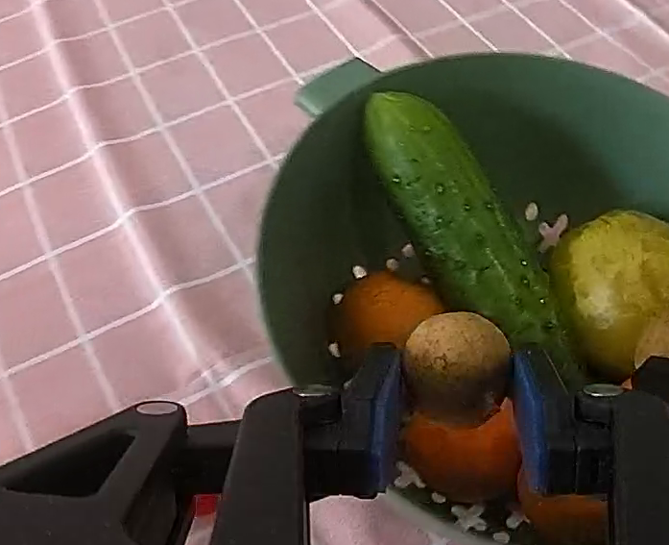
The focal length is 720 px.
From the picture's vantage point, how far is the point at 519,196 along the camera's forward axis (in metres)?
0.305

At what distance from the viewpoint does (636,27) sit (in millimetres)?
408

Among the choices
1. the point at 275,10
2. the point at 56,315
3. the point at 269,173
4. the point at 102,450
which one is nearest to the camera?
the point at 102,450

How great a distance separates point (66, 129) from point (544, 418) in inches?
11.93

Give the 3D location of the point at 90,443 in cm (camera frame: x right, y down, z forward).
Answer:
(-3.4, 2.3, 9.2)

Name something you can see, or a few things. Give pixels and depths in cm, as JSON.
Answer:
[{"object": "green plastic colander bowl", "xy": [655, 125], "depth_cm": 26.2}, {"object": "small round brown longan-like fruit", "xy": [458, 354], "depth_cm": 13.9}]

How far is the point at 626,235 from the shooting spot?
24.2 centimetres

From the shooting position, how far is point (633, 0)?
0.426 metres

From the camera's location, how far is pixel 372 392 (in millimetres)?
119

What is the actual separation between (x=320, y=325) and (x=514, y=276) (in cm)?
6.8

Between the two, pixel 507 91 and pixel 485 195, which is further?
pixel 507 91

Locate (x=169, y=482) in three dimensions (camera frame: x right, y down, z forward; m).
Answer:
(-0.022, 0.028, 0.091)

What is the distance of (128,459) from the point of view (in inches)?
3.42

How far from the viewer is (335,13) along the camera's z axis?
1.301 feet

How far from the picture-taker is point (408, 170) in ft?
0.786

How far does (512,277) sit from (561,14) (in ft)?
0.826

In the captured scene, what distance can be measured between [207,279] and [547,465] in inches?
8.46

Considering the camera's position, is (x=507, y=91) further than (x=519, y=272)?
Yes
